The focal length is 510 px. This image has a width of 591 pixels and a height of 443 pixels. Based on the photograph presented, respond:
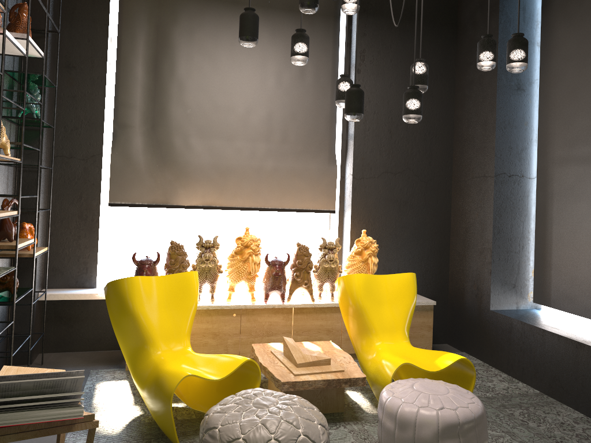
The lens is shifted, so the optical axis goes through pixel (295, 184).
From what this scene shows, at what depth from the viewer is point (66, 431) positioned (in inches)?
75.5

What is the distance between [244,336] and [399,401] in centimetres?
182

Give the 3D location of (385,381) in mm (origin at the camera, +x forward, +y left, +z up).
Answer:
(3249, -571, -1255)

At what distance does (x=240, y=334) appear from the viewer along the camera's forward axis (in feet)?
14.1

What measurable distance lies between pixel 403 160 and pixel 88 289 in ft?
10.6

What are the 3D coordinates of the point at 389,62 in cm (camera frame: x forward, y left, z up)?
(513, -95, 123)

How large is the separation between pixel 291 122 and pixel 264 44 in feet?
2.65

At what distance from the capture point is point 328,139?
518 cm

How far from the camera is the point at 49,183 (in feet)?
14.7

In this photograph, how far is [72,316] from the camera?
14.9 feet

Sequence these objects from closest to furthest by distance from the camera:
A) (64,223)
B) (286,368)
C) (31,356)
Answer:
1. (286,368)
2. (31,356)
3. (64,223)

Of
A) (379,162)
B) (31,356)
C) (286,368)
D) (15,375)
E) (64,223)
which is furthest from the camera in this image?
(379,162)

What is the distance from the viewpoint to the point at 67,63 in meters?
4.54

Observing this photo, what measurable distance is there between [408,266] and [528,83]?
208 cm

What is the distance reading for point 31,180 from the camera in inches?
165

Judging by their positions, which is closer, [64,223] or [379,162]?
[64,223]

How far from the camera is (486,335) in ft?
15.3

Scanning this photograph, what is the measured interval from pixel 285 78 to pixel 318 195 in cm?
121

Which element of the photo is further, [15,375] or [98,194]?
[98,194]

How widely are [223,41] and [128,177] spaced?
5.16ft

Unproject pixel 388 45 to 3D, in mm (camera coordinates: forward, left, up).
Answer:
(5128, -931, 1394)

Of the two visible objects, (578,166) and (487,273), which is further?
(487,273)

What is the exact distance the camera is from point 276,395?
275 centimetres
